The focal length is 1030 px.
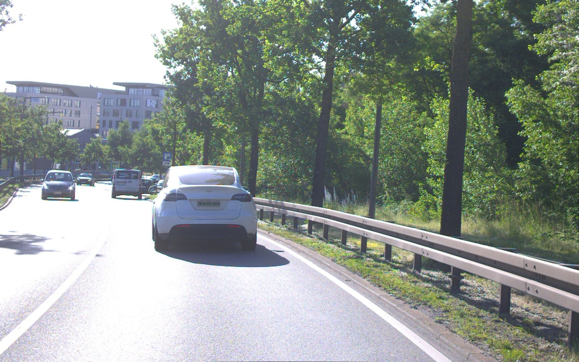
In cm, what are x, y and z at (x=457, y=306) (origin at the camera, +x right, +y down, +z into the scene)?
(182, 137, 1105)

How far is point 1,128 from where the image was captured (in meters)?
71.1

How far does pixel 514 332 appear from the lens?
9.41m

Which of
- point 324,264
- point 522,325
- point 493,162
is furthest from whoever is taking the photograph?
point 493,162

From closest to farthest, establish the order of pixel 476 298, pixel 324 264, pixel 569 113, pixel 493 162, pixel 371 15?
pixel 476 298 < pixel 324 264 < pixel 371 15 < pixel 569 113 < pixel 493 162

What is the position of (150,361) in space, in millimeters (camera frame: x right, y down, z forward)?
(-1093, 1460, 8261)

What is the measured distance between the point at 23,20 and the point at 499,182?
18.8 m

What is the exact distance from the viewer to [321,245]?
20.2 metres

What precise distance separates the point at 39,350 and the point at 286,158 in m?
48.9

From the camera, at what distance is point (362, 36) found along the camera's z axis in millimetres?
26901

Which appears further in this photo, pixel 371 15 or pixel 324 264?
pixel 371 15

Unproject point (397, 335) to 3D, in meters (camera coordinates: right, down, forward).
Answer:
(1.01, 1.45, 9.55)

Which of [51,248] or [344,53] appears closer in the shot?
[51,248]

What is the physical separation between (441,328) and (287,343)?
1.56 m

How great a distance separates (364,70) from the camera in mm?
27071

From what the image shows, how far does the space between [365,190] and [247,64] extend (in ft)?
40.7

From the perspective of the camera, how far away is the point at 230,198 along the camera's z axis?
1831 centimetres

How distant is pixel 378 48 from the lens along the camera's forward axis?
79.6 feet

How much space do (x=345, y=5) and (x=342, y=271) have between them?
34.3ft

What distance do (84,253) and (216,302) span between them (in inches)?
287

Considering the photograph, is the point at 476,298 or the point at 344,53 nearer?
the point at 476,298

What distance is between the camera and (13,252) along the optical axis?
60.8ft

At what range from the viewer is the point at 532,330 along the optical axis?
9487 millimetres
